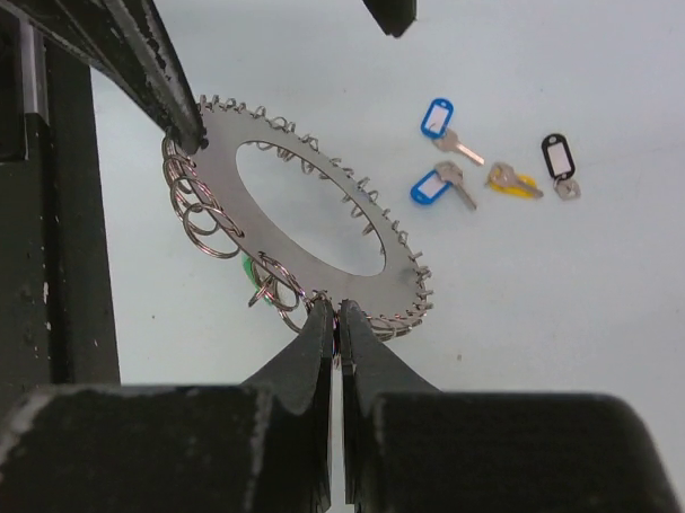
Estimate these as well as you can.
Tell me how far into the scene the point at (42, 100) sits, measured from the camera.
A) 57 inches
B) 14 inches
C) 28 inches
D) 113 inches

B

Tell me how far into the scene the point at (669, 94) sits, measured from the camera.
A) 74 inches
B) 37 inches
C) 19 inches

C

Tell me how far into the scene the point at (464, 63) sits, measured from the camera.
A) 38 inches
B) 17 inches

B

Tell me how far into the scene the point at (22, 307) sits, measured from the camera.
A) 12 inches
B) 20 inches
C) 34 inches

A

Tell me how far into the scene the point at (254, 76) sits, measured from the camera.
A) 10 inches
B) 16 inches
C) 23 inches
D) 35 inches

B

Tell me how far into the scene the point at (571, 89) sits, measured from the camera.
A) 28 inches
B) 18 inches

B

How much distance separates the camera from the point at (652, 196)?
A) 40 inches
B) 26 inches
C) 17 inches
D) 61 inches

C

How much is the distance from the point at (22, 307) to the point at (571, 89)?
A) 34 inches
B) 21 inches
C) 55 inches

B

